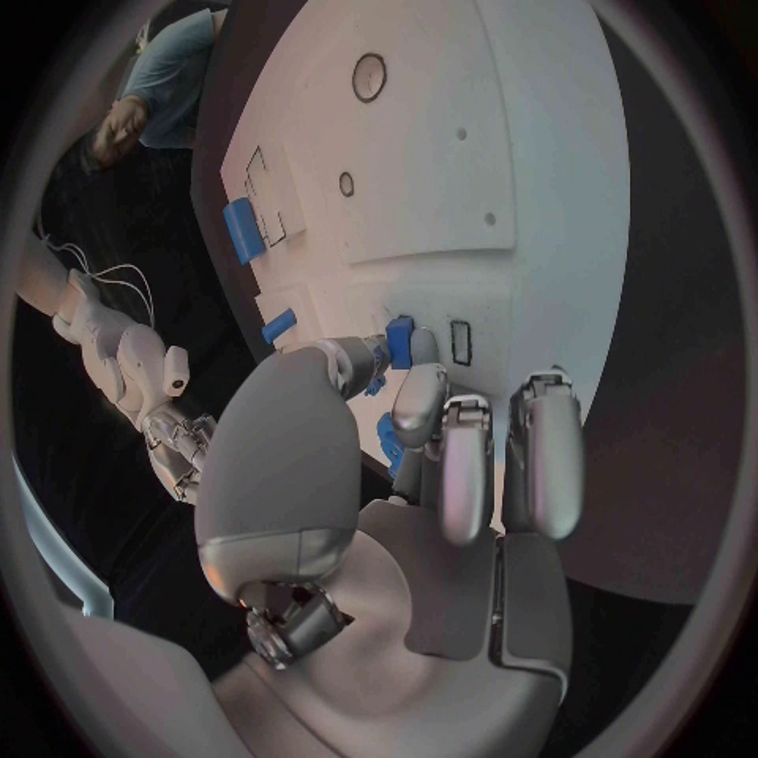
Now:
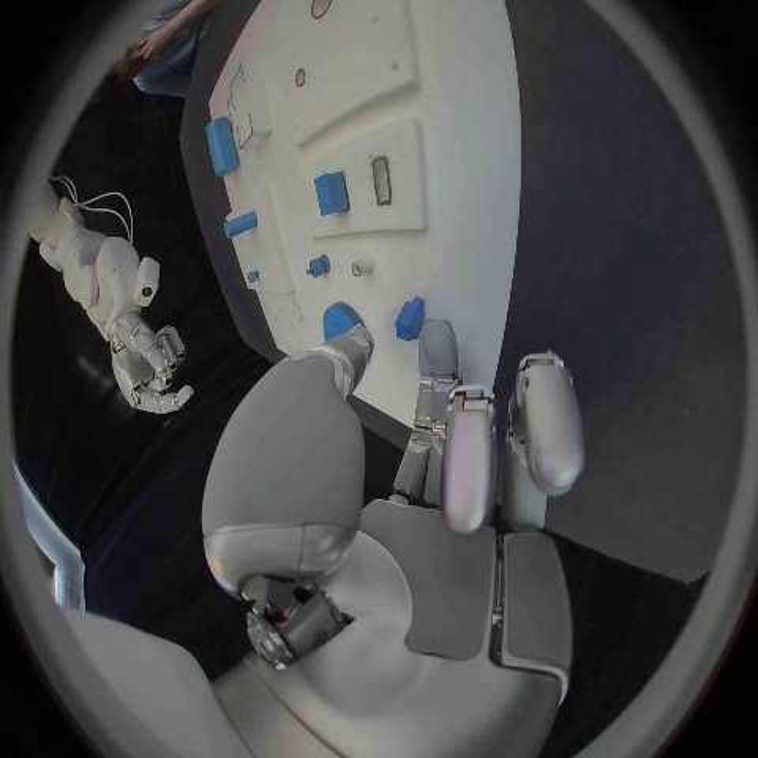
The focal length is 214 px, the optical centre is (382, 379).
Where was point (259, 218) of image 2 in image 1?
[298, 316]
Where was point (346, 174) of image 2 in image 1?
[416, 320]
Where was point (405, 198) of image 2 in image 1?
[486, 366]
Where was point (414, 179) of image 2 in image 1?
[499, 354]
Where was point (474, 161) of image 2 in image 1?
[562, 348]
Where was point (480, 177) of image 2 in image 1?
[565, 363]
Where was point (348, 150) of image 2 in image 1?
[419, 296]
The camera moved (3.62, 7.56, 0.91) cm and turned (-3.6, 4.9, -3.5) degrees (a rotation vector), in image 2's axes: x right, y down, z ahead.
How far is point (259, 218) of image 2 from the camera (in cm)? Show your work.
Same point in image 1: (298, 316)
Lens distortion: too large to triangulate
Estimated depth ≈ 19.4 cm
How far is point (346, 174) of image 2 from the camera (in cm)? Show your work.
Same point in image 1: (416, 320)
Lens distortion: too large to triangulate
Estimated depth ≈ 11.9 cm
